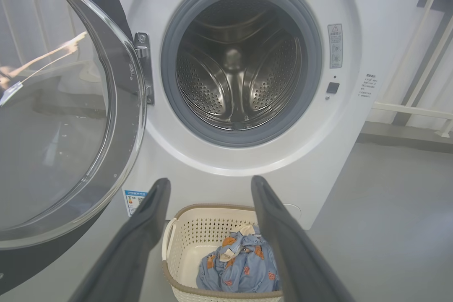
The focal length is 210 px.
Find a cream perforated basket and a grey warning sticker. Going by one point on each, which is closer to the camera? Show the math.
Cream perforated basket: pixel (196, 231), depth ≈ 57.0 cm
Grey warning sticker: pixel (334, 27), depth ≈ 37.4 cm
Comparison: 37.4 < 57.0
Answer: grey warning sticker
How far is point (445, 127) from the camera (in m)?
1.23
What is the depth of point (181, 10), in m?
0.36
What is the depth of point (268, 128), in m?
0.49
